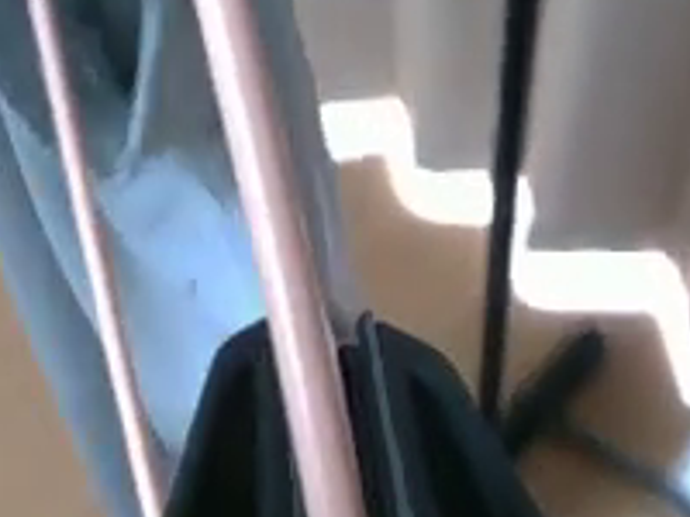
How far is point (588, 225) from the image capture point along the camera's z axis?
1191 millimetres

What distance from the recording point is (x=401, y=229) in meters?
1.27

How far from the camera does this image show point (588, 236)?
1203mm

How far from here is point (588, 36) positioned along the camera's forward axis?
99.9cm
